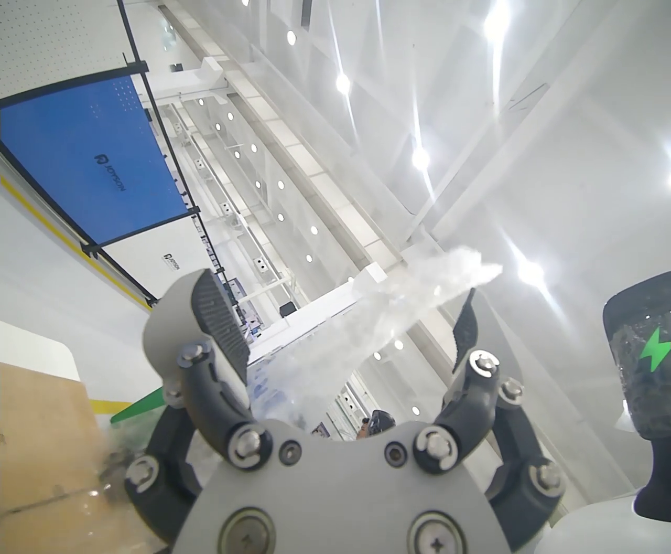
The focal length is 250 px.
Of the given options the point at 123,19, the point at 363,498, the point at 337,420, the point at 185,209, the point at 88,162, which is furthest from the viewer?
the point at 337,420

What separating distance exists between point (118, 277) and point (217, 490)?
3660 mm

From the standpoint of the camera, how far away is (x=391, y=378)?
656.4 centimetres

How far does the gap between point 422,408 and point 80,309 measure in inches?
266.78

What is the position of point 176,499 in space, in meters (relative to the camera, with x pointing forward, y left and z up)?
(0.062, 0.044, -0.060)

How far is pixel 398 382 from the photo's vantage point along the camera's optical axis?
21.407 ft

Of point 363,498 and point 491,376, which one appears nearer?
point 363,498

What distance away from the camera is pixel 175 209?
247.9 cm

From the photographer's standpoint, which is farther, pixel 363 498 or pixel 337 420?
pixel 337 420

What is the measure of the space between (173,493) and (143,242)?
3.261m

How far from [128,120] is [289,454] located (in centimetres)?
251.7

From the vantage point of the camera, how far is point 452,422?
6.7 centimetres

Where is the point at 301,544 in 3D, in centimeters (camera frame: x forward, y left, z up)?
(4.7, 0.8, -5.3)

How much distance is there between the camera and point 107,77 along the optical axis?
56.23 inches

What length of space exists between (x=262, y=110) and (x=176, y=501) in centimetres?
771.1

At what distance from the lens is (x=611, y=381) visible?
10.741 ft

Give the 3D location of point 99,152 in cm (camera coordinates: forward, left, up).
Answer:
(174.2, 181.6, 91.9)

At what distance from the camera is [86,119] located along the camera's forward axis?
1535 mm

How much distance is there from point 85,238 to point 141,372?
4.394 ft

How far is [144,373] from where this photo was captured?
229.8 centimetres

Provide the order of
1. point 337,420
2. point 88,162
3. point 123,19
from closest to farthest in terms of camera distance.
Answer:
point 123,19 → point 88,162 → point 337,420

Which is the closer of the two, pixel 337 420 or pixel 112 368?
pixel 112 368

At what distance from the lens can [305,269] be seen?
7.084 metres
